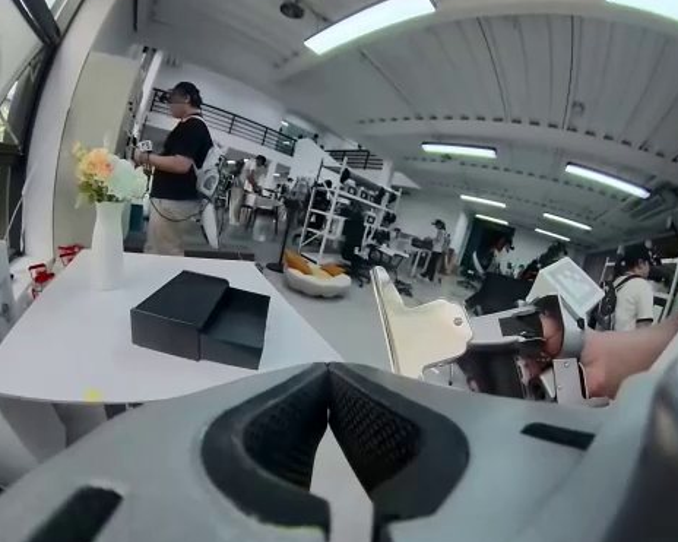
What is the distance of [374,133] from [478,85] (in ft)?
7.383

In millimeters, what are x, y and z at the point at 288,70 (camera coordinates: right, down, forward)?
(-625, -2619, 2198)

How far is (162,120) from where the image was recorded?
4.728 metres

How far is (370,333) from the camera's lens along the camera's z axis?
7.540 ft

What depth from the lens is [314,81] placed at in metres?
2.585

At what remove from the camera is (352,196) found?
382.9cm

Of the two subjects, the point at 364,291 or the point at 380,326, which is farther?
the point at 364,291

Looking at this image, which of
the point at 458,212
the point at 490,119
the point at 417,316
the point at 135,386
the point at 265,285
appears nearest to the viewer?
the point at 417,316

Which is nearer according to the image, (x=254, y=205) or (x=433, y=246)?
(x=254, y=205)

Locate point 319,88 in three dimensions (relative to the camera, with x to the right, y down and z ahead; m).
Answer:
(-0.268, -2.825, 2.776)

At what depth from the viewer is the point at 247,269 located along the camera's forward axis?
909 millimetres

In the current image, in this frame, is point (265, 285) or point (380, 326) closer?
point (265, 285)

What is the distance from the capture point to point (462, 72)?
166.5 cm

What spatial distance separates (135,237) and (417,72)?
3.902 metres

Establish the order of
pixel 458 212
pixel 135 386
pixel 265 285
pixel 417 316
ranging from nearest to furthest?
pixel 417 316, pixel 135 386, pixel 265 285, pixel 458 212

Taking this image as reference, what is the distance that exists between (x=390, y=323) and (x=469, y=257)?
6.549 m

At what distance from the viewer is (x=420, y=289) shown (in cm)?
449.2

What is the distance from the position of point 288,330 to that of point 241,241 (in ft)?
11.290

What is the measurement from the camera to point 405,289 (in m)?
4.031

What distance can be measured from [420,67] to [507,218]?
4.879 m

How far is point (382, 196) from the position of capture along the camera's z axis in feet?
14.764

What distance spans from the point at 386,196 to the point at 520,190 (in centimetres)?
333.6

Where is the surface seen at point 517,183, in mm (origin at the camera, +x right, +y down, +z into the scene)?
(3979, -1857, 3950)
